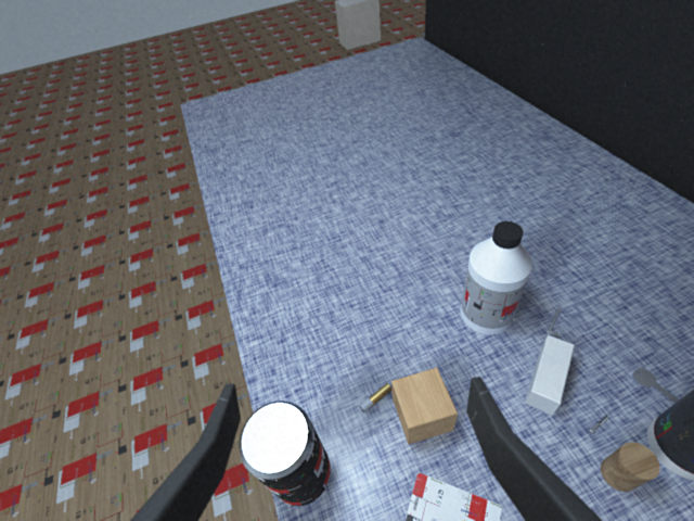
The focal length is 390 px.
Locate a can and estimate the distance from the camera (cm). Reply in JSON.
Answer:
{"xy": [285, 453], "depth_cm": 33.4}

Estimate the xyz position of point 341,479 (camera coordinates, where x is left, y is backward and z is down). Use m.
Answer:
(0.006, -0.426, 0.237)

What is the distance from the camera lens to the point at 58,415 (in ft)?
4.092

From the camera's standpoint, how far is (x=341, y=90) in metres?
1.033

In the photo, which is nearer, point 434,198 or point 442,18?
point 434,198

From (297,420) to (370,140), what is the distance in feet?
2.158

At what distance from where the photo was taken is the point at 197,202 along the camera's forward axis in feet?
6.242

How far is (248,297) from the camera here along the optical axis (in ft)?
1.989

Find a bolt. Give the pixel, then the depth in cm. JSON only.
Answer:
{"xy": [598, 424], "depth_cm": 42.9}

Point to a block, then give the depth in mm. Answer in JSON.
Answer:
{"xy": [423, 405], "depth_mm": 415}

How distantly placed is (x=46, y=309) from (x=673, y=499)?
1904 mm

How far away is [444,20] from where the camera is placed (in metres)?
1.108

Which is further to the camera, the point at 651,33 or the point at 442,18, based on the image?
the point at 442,18

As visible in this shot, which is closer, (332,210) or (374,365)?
(374,365)

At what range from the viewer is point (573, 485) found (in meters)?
0.399

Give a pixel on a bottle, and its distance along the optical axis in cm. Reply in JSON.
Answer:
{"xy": [496, 280], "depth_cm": 44.0}

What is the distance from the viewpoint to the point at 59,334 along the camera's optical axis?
4.790 feet

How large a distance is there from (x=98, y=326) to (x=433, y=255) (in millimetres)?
1382

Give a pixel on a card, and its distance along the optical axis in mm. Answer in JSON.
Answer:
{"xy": [448, 503], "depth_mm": 400}

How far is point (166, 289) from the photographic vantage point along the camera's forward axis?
5.090 ft

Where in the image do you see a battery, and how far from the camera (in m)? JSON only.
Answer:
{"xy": [375, 397], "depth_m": 0.470}

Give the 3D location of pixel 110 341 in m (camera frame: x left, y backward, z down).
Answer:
(0.852, -1.415, 0.291)

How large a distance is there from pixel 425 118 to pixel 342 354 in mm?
609
